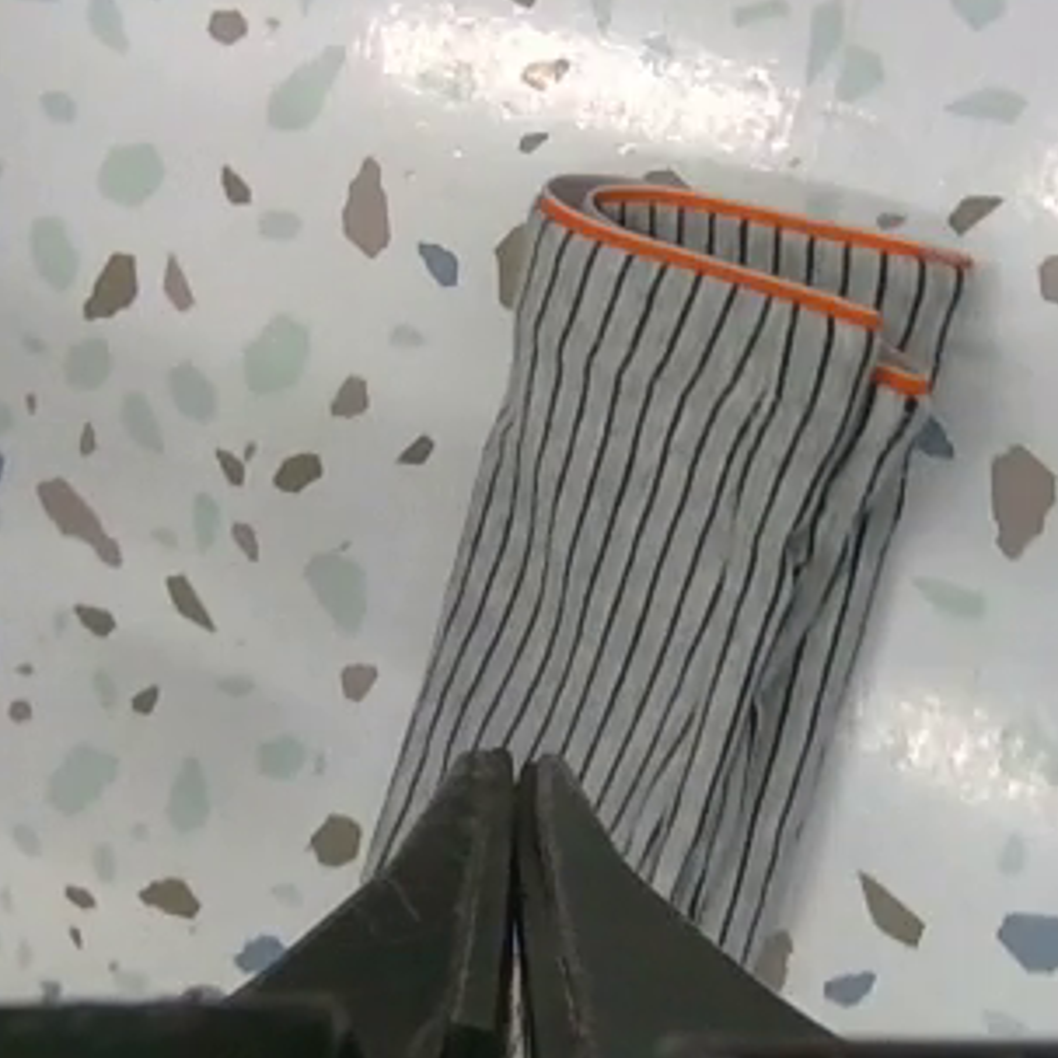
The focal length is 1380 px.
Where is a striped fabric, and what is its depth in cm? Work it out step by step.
Position in the image: (689, 483)
Edge pixels: (471, 510), (864, 610)
Apparent span = √((864 - 471)² + (610 - 510)²) = 406 px
True span ≈ 8.7 cm
Distance = focal length · true span / apparent span = 1380 · 8.7 / 406 = 29.6 cm
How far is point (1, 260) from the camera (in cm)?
34.8
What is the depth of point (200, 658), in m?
0.346
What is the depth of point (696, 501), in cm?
27.1
